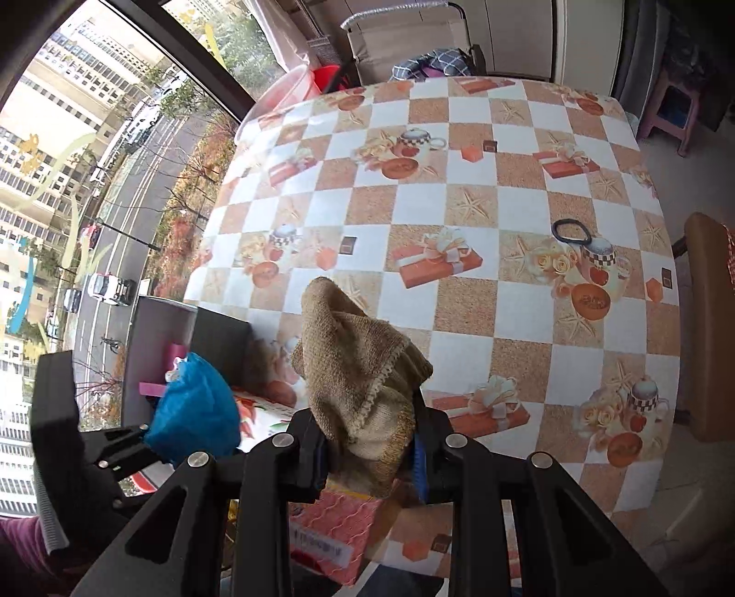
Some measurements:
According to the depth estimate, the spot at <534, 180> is 290 millimetres from the camera.
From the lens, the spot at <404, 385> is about 99 millimetres away.
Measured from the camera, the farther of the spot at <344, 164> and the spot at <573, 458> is the spot at <344, 164>.
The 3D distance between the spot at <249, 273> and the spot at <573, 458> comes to 499 millimetres.
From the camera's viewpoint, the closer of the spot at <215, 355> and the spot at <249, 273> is the spot at <215, 355>.
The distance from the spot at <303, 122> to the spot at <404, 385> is 550 millimetres.
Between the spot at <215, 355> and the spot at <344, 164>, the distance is 334 millimetres.
